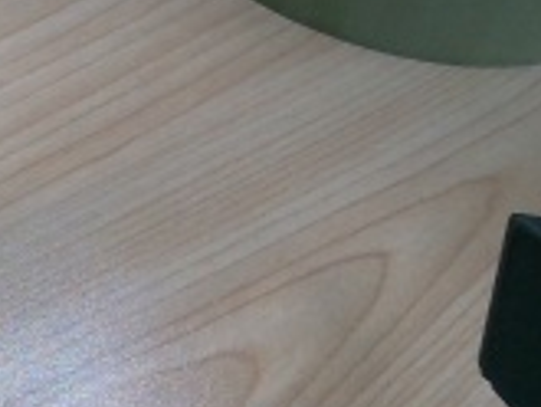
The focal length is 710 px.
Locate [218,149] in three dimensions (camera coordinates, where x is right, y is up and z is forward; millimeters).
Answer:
(-12, 12, 163)

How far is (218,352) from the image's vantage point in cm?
13.1

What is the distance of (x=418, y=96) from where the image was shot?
0.190 m

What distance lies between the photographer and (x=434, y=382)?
0.139m

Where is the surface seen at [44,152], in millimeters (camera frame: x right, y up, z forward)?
(-49, 11, 150)

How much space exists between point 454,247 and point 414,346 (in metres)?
0.028

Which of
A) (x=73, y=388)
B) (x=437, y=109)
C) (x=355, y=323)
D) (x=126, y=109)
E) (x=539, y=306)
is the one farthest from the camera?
(x=437, y=109)

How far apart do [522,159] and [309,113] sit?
5.2cm

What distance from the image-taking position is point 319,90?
0.601ft

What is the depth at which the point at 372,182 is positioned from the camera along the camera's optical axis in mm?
168

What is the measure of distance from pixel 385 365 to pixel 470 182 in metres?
0.057

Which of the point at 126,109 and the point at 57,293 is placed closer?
the point at 57,293

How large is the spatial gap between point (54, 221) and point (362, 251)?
64 mm

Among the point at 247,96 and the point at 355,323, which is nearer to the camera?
the point at 355,323

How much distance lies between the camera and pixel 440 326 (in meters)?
0.147

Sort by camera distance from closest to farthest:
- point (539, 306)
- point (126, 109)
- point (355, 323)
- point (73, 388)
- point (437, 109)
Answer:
point (539, 306), point (73, 388), point (355, 323), point (126, 109), point (437, 109)

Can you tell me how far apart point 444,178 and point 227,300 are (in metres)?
0.064

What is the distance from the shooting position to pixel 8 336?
0.121 m

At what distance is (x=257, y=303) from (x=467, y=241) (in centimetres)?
5.2

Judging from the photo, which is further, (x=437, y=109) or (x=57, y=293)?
(x=437, y=109)

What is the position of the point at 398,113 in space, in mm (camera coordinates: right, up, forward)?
(30, 22, 184)

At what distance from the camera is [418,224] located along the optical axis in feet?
0.535

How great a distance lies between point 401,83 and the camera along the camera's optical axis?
0.192 metres
